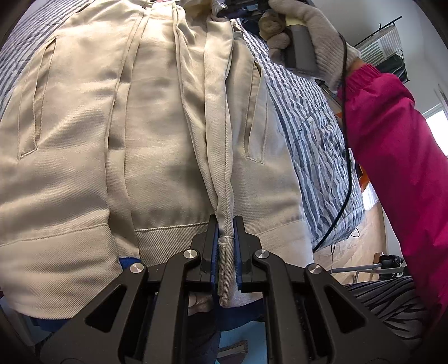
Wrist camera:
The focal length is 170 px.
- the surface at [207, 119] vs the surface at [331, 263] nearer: surface at [207, 119]
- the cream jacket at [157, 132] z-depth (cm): 13.3
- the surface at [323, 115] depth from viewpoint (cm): 38.6
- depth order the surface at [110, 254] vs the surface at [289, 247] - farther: surface at [289, 247]
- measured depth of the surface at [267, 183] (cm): 16.3
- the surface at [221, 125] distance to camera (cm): 13.8
